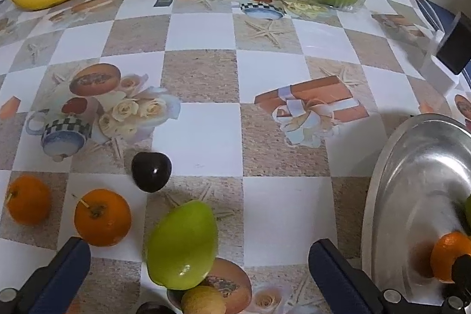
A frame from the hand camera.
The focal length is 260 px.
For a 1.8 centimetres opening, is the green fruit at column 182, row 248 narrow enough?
No.
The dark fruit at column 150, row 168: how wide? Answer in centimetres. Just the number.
2.6
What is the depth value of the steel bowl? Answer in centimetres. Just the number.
16.4
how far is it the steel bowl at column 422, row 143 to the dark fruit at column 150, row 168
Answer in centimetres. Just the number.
22.3
